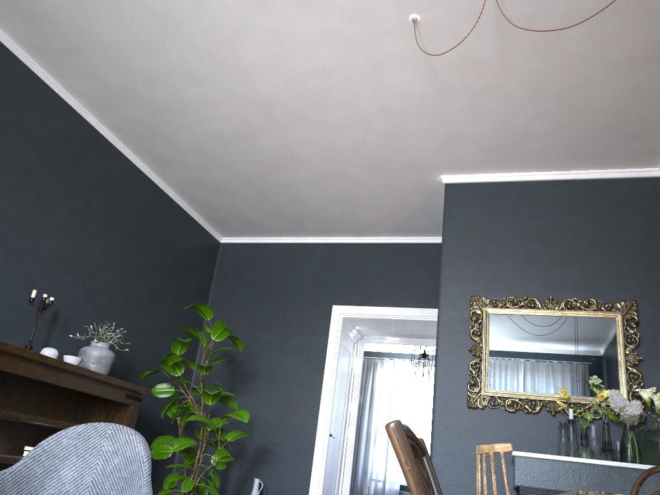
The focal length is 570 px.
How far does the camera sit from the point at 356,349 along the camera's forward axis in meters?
6.19

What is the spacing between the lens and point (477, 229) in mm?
4213

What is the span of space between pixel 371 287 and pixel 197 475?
2.31 metres

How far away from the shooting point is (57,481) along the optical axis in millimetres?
2108

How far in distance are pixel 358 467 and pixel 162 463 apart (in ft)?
15.9

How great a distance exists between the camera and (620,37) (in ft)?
9.66

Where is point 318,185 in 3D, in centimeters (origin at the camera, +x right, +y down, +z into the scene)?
(-10, -60, 482)

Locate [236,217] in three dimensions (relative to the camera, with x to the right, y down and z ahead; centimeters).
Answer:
(-93, -39, 564)

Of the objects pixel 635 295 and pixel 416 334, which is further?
pixel 416 334

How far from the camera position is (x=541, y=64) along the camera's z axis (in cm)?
319

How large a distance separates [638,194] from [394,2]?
2280mm

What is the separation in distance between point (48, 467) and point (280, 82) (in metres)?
2.52

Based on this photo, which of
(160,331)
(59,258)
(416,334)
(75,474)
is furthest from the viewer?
(416,334)

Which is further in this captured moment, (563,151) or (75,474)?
(563,151)

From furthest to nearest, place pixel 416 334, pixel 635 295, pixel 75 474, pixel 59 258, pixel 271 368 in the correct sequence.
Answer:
pixel 416 334, pixel 271 368, pixel 59 258, pixel 635 295, pixel 75 474

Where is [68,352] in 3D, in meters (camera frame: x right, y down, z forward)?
(-1.86, 0.68, 4.06)

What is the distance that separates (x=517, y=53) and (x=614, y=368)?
2.02 metres

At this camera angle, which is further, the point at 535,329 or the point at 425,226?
the point at 425,226

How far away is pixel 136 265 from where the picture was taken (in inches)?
189

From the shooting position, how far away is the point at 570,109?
3521 millimetres

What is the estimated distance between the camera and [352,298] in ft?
18.1

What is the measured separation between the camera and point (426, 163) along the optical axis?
4293mm

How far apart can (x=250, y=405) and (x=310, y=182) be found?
2.18m
